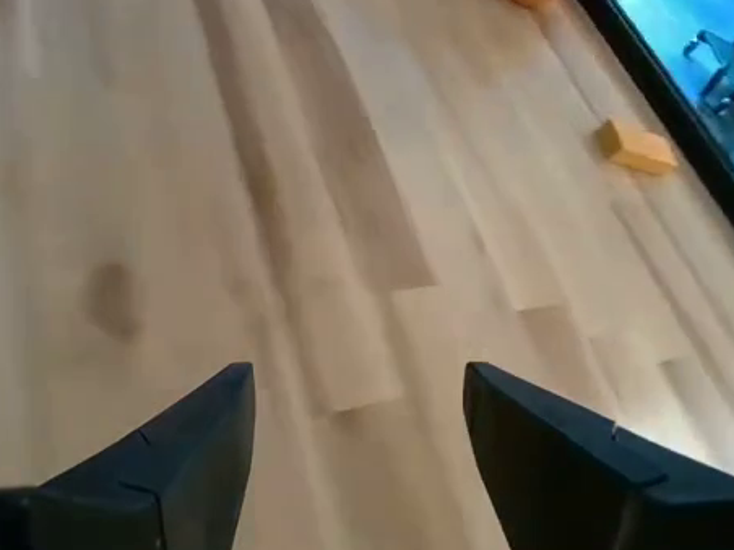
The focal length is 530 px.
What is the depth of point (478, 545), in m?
0.205
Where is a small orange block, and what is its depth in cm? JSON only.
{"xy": [634, 146], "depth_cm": 38.5}
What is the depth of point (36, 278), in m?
0.186
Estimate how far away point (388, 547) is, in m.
0.191
